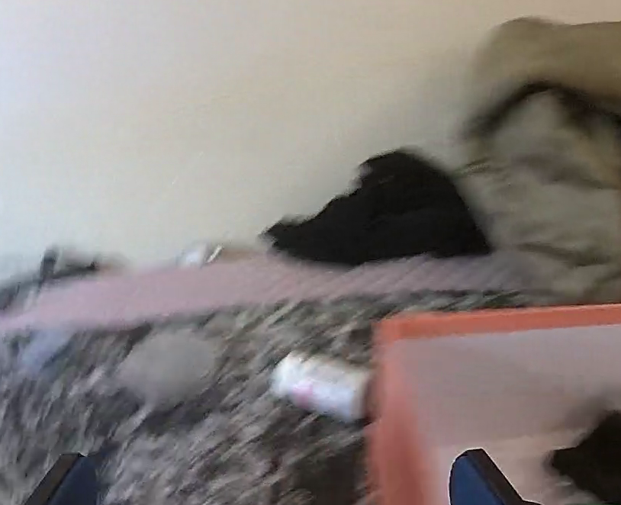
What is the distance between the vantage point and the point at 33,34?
2.117 feet

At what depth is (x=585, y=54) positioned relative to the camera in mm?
407

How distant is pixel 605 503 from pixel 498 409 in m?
0.12

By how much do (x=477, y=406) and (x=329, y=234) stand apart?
411mm

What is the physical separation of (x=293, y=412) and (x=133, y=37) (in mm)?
611

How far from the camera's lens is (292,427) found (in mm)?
392

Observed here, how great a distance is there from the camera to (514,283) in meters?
0.58

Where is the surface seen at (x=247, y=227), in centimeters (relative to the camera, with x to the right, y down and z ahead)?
(-10.6, -4.3, 79.5)

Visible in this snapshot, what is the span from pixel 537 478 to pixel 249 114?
627 mm

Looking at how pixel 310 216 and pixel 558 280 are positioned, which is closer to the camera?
pixel 558 280

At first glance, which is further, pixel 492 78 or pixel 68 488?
pixel 492 78

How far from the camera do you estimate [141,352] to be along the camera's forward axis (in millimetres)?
493

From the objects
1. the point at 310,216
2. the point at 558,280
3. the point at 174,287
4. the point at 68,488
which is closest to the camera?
the point at 68,488

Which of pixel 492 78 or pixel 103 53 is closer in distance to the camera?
pixel 492 78

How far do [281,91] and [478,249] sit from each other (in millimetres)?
377

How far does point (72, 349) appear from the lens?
0.53 m

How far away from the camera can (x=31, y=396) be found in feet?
1.49

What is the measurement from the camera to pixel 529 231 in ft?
1.30

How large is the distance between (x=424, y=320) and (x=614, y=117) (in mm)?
371

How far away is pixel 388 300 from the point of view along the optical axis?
1.874 ft

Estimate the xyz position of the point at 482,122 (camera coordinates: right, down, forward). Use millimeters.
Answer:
(164, -128, 419)

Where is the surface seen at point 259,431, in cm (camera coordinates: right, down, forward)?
(-4.4, 15.6, 39.0)

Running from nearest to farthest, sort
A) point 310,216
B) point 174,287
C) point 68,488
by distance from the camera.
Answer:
1. point 68,488
2. point 174,287
3. point 310,216
